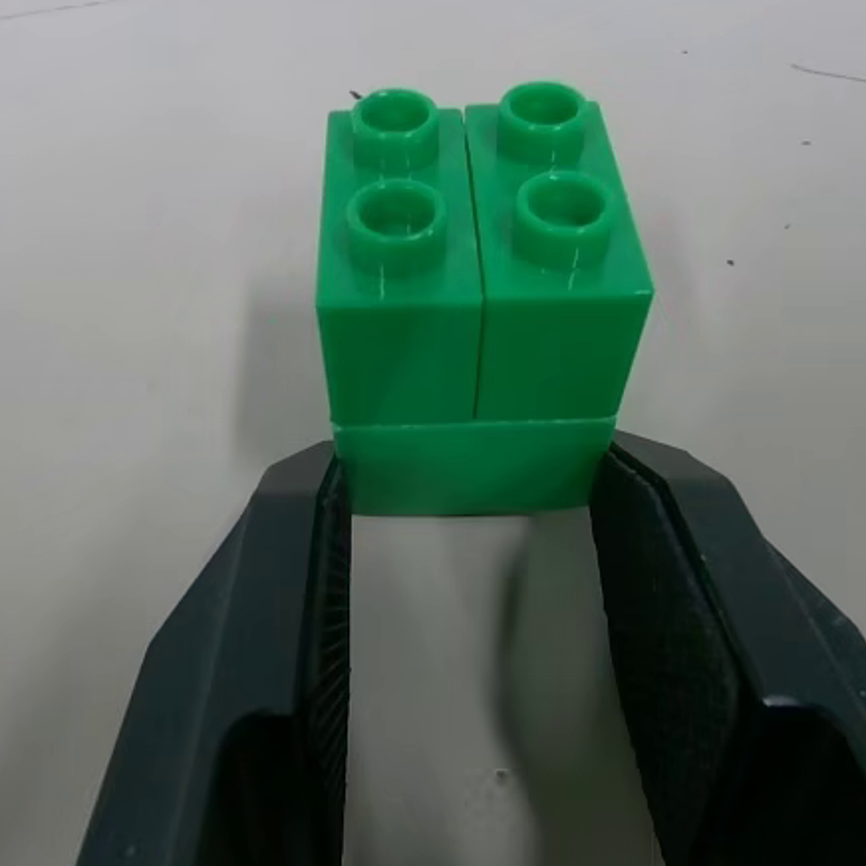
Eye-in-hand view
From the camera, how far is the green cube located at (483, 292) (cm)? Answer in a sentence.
The depth of the green cube located at (483, 292) is 7.6 cm.
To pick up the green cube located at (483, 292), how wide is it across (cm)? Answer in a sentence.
The span of the green cube located at (483, 292) from edge to edge is 3.2 cm.
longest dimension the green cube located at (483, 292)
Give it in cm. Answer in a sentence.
Along its longest axis, the green cube located at (483, 292) measures 4.9 cm.
